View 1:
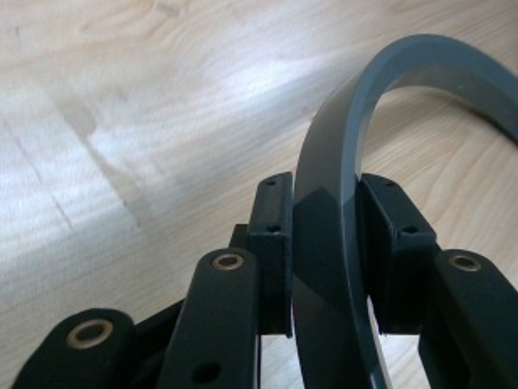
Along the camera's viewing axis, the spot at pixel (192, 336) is 56 mm out.
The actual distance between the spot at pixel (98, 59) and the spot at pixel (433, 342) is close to 172 mm.
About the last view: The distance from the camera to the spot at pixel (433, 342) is 69 mm.
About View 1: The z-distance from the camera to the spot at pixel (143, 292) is 151 mm.
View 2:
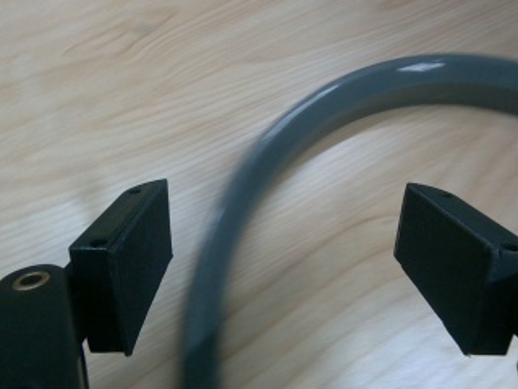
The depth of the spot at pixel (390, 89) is 167 mm.
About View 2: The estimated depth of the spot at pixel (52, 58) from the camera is 172 mm.
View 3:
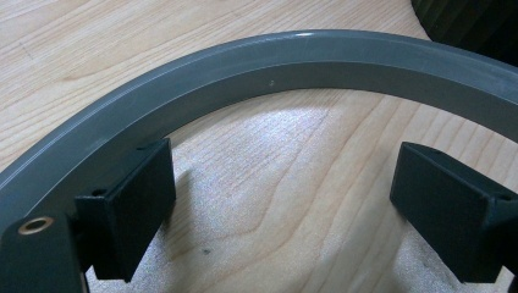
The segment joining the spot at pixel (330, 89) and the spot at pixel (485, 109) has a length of 64 mm.
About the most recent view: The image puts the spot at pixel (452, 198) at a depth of 67 mm.
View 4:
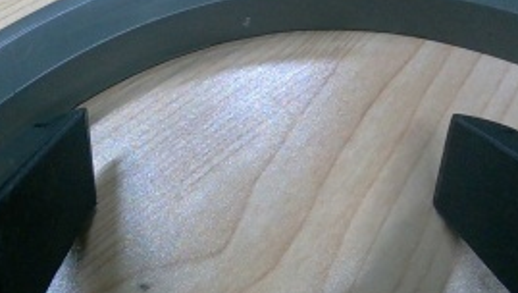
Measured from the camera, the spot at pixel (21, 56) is 91 mm away.
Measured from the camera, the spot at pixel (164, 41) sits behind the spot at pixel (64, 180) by 33 mm.
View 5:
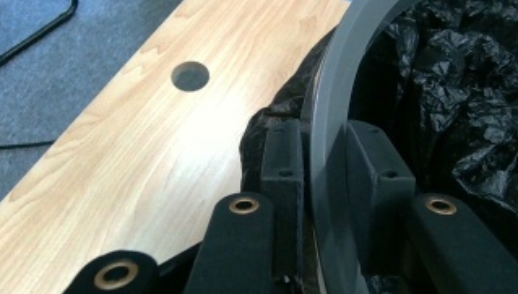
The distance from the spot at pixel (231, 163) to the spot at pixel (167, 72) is 160 mm.
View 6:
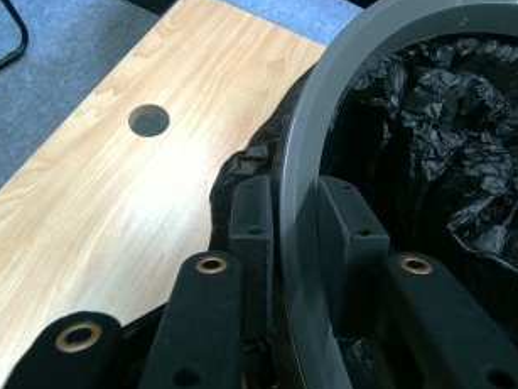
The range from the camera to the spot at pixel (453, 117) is 160 mm.
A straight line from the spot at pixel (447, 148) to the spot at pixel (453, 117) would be 21 mm long.
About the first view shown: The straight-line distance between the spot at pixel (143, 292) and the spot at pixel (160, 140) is 65 mm.
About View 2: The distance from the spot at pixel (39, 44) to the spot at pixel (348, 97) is 156 mm.
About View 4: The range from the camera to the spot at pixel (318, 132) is 111 mm.
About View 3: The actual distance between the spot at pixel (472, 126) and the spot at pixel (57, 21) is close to 213 mm.
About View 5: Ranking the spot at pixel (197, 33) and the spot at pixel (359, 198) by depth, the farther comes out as the spot at pixel (197, 33).
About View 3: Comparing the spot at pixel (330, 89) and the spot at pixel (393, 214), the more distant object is the spot at pixel (330, 89).
